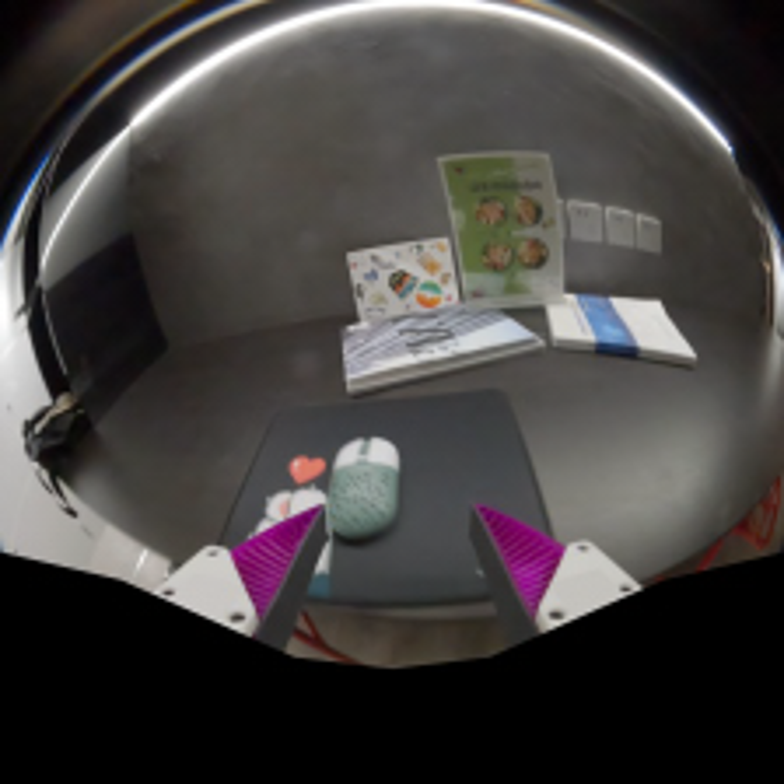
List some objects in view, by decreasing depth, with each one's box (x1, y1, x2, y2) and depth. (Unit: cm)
white wall socket: [567, 200, 602, 242], 47.5 cm
magazine: [343, 304, 542, 396], 46.9 cm
white wall socket: [606, 206, 637, 248], 45.1 cm
green brochure: [438, 154, 564, 308], 45.1 cm
white paper stack: [546, 294, 696, 368], 40.8 cm
black mouse pad: [220, 392, 550, 609], 29.3 cm
green computer mouse: [326, 438, 399, 539], 25.7 cm

